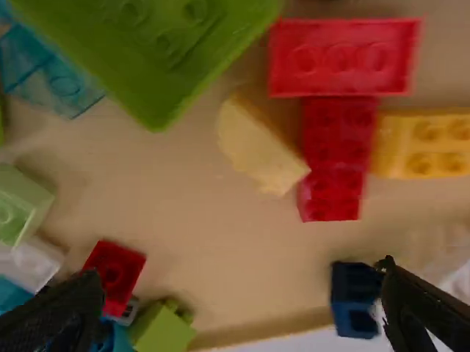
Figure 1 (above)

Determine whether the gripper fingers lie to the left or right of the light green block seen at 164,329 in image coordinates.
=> right
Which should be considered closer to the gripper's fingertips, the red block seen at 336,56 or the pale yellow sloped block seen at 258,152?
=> the pale yellow sloped block
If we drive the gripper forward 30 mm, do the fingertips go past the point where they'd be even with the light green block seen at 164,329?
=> nope
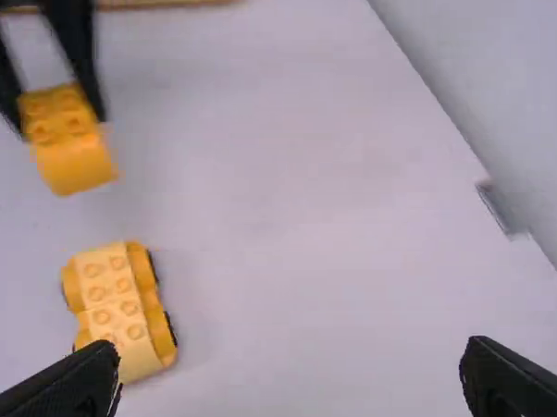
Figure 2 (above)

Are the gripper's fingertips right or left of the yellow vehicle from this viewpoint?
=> right
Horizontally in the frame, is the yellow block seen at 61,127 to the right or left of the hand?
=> left
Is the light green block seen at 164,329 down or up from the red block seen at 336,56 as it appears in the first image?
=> down
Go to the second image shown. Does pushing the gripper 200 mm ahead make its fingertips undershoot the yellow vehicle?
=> nope
